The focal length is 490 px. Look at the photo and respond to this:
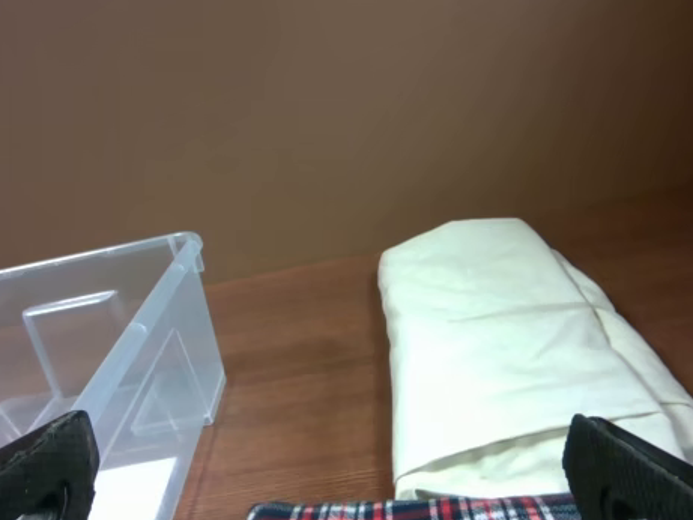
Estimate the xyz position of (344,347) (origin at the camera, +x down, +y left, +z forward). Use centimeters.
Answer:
(8.1, 0.2, 45.3)

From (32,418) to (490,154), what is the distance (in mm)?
559

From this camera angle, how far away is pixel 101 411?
0.231 m

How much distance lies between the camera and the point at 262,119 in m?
0.553

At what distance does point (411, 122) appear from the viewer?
0.564 m

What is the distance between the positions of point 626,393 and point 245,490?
24.9 cm

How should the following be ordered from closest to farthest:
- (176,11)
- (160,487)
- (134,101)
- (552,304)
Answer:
(160,487), (552,304), (176,11), (134,101)

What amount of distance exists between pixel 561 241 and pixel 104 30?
0.542 meters

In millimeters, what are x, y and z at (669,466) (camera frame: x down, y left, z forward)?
(30, -47, 71)

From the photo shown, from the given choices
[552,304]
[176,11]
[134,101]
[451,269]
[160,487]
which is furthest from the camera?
[134,101]

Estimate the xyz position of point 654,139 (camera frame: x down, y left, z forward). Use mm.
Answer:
(-147, -373, 588)

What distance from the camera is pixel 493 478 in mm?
268

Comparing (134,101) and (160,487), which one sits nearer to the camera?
(160,487)

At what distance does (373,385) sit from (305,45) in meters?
0.358

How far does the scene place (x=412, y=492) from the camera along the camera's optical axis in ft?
0.902

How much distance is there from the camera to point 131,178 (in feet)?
1.886

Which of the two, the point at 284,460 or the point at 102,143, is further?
the point at 102,143

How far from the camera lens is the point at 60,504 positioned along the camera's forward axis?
82 mm

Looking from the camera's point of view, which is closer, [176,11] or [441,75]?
[176,11]

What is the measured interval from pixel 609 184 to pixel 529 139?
12.6 centimetres

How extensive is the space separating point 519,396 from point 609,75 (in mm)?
430

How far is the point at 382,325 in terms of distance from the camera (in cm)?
47.5

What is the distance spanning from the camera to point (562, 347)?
1.084ft
